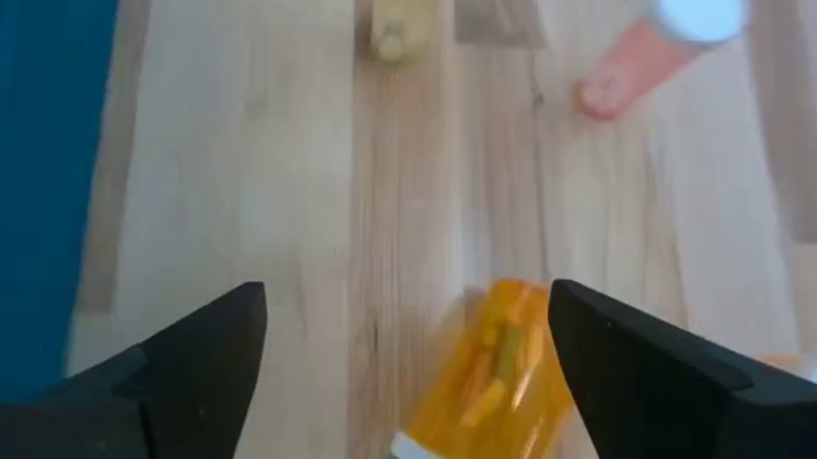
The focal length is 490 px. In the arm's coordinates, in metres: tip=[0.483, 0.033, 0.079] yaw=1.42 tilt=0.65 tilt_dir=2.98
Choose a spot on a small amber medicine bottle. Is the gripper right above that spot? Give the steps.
Small amber medicine bottle: pixel (498, 378)
Where the gripper would land: (383, 325)
Gap right in the picture ≈ 0.035 m
Gap up in the picture ≈ -0.018 m
Picture right, in the arm's axes = (cos(yaw), sin(yaw)) = (cos(1.42), sin(1.42)) = (0.150, 0.989)
Picture up, in the arm's axes = (-sin(yaw), cos(yaw)) = (-0.989, 0.150)
Move = gap right × picture right + gap up × picture up = 0.035 × (0.150, 0.989) + (-0.018) × (-0.989, 0.150) = (0.023, 0.032) m
Goal = tip + move = (0.483, 0.033) + (0.023, 0.032) = (0.506, 0.065) m
Distance to move = √(0.023² + 0.032²) = 0.039 m
Lined up (within 0.02 m)? 0.039 ≥ 0.02, so no
